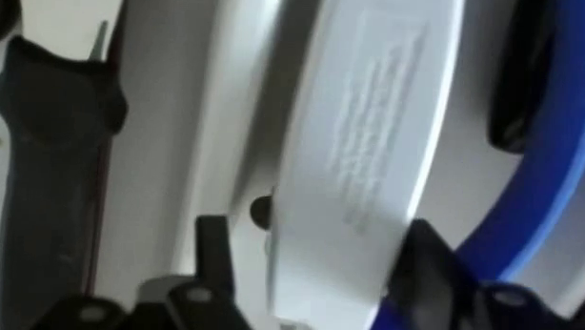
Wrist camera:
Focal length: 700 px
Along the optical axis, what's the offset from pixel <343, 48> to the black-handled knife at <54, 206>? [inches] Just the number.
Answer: 2.2
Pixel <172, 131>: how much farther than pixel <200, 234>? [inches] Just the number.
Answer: 1.8
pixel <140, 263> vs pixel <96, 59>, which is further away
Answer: pixel <140, 263>
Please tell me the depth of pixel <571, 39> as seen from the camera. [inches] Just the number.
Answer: 6.1
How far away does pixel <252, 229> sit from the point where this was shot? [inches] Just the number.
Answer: 8.2
